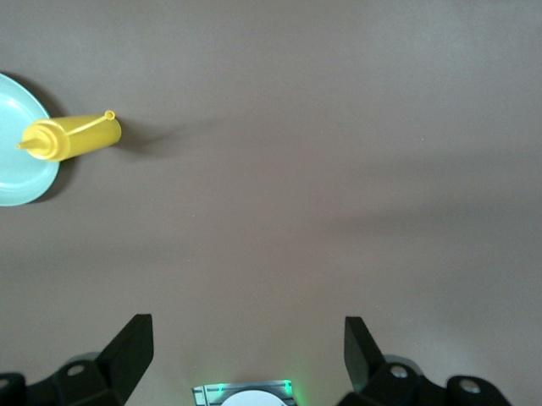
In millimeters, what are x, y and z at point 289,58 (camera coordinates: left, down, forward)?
(-23, -208, 465)

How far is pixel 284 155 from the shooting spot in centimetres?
50.7

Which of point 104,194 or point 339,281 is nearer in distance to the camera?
point 104,194

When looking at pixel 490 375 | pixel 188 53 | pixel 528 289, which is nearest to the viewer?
pixel 188 53

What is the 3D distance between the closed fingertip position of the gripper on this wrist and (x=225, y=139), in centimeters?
37.5

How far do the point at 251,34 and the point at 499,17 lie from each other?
1.132 feet

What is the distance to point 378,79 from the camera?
1.558ft

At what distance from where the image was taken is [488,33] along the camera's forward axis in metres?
0.46

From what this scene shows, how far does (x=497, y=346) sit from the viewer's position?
2.063 ft

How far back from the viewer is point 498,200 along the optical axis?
53.7cm

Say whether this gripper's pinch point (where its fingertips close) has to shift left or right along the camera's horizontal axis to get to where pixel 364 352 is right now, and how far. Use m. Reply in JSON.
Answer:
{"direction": "right", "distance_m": 0.044}

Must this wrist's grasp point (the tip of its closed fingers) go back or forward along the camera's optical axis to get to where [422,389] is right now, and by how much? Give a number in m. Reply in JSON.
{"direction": "back", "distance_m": 0.064}

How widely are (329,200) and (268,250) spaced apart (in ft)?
0.43

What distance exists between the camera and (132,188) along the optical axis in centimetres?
52.0

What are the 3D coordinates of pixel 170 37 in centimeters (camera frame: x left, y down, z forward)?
(14.3, -23.3, 45.4)

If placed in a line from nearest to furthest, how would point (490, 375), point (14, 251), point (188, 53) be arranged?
point (188, 53), point (14, 251), point (490, 375)

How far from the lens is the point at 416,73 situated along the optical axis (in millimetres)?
474

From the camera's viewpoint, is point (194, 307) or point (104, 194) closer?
point (104, 194)

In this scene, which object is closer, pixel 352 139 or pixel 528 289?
pixel 352 139

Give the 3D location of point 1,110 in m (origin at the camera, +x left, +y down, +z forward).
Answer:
(0.398, -0.138, 0.476)

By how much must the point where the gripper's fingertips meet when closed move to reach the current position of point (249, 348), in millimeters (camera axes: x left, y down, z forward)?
(35, 216, 458)

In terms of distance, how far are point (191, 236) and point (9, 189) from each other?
28.9 cm

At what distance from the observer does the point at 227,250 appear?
55.7 cm

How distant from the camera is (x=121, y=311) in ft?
1.94

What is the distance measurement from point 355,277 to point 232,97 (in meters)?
0.36

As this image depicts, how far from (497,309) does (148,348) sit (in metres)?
0.67

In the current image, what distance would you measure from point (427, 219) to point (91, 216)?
55.4cm
